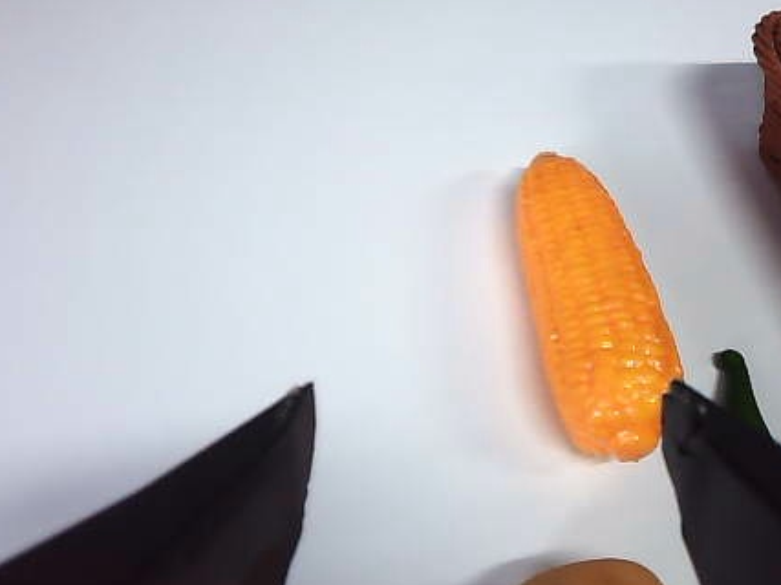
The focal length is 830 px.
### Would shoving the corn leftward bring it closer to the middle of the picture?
yes

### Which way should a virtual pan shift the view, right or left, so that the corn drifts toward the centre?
right

